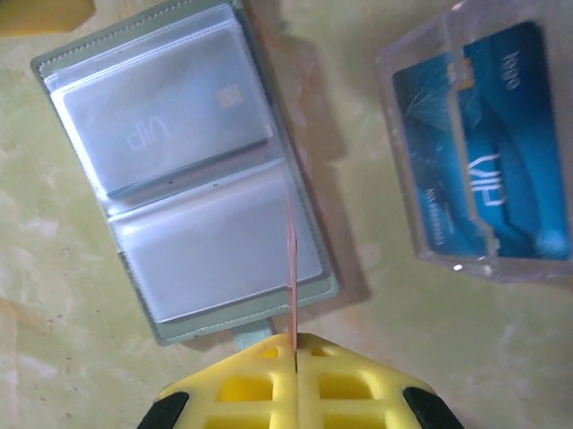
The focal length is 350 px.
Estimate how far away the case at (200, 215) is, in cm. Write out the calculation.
Real size ~ 16.1 cm
Edge pixels: (131, 19), (239, 325)
Size in pixels = sqrt((239 - 131)**2 + (325 - 19)**2) = 324 px
Distance from the camera = focal length * real size / size in pixels = 350 * 16.1 / 324 = 17.4 cm
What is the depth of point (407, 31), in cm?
16.0
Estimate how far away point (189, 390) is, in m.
0.06
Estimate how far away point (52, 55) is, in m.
0.17
